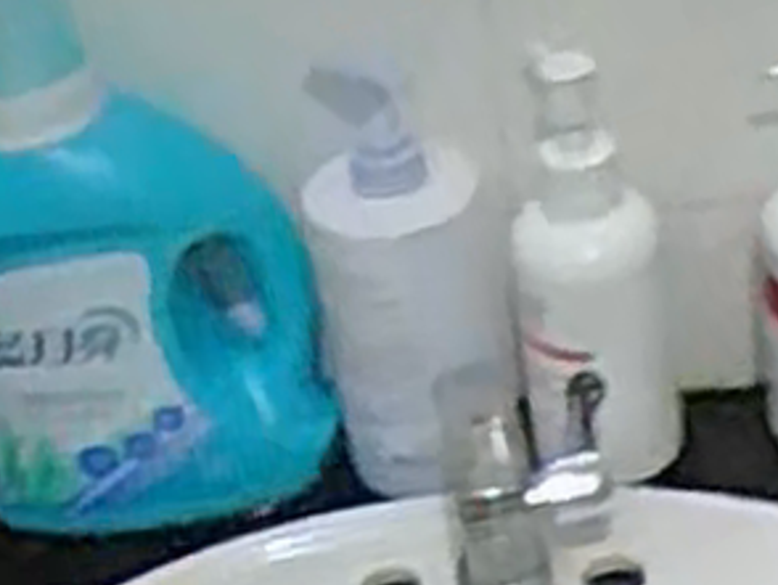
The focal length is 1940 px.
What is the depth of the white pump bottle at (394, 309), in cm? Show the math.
Edge pixels: (354, 68), (434, 493)
Physical size ~ 20.4 cm
Size in the image = sqrt((434 - 354)**2 + (493 - 68)**2) = 432 px
Depth = focal length * physical size / size in the image = 1940 * 20.4 / 432 = 91.6 cm
